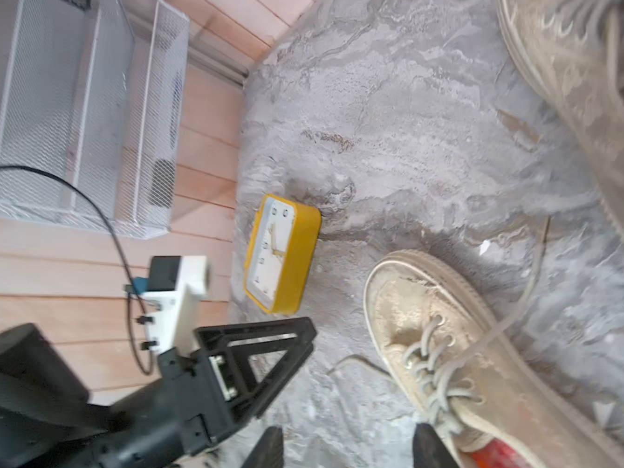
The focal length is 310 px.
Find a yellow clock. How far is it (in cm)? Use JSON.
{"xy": [286, 223], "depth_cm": 44.2}
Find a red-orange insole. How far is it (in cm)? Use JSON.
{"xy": [500, 462], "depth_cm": 21.4}
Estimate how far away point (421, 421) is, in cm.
30.1
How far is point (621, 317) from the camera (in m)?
0.20
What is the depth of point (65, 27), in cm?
42.8
